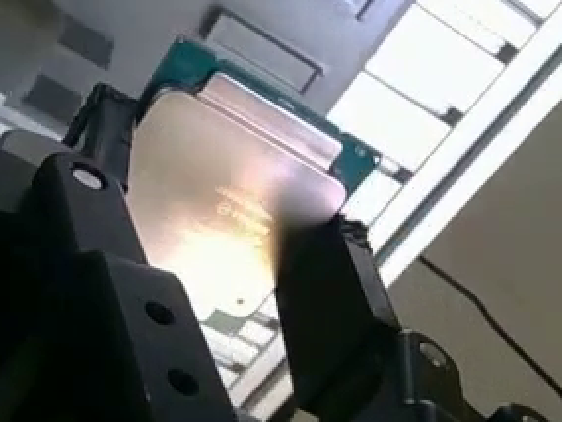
[request] Estimate the depth separation of the spot at pixel (290,66) relative to the spot at pixel (217,227).
(A) 21.9 cm
(B) 30.7 cm
[reply] A
[request] What distance is the spot at pixel (513,48) from the camera at?
(A) 81.0 cm
(B) 39.4 cm
[reply] B
[request] I need to know which is nearer the camera, the spot at pixel (432,357) or the spot at pixel (306,351).
(A) the spot at pixel (306,351)
(B) the spot at pixel (432,357)
[reply] B
[request] The spot at pixel (103,77) is it farther from camera than the spot at pixel (284,271)?
(A) No
(B) Yes
[reply] B
